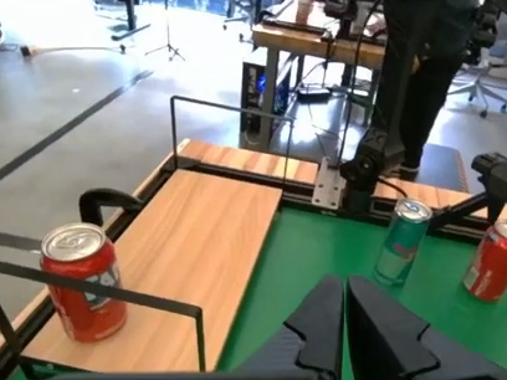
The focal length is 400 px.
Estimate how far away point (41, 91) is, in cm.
306.2
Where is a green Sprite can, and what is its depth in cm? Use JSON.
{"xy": [410, 212], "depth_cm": 57.3}
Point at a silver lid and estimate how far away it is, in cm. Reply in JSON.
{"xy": [73, 241], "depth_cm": 38.4}
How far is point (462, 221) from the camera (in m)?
0.79
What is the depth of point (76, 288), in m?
0.34
